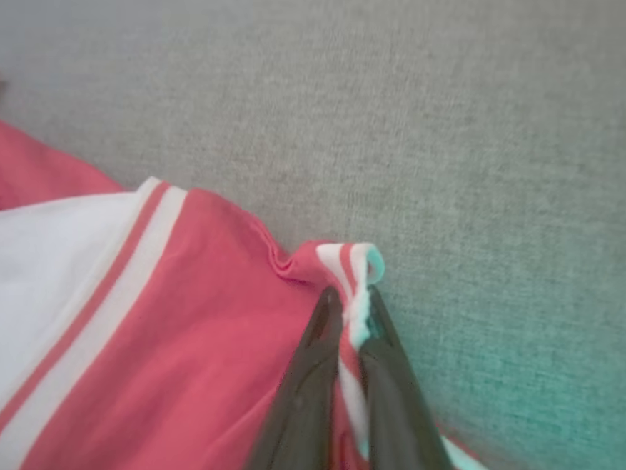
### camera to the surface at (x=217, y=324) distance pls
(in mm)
100

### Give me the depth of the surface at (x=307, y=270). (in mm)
99

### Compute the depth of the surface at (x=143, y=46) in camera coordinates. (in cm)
20.2

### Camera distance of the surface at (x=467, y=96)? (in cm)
12.3

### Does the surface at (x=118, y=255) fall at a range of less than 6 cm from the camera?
no

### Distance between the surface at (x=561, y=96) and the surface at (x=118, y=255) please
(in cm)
14.7

